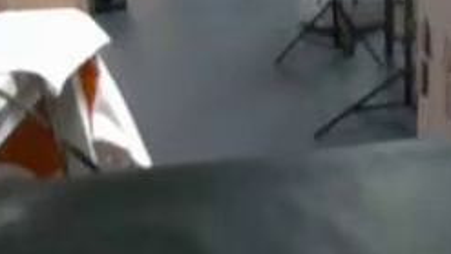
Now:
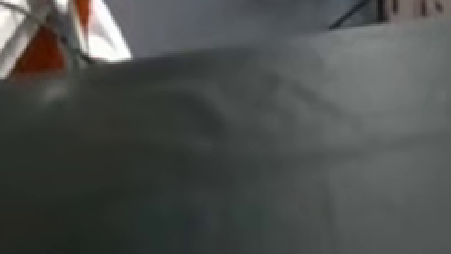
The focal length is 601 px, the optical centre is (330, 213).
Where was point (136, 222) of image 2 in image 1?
out of view
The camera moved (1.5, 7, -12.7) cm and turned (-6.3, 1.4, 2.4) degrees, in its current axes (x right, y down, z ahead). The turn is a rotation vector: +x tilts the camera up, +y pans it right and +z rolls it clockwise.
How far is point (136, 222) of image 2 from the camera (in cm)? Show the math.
In image 1: out of view, so can't triangulate
Depth ~ 35.6 cm
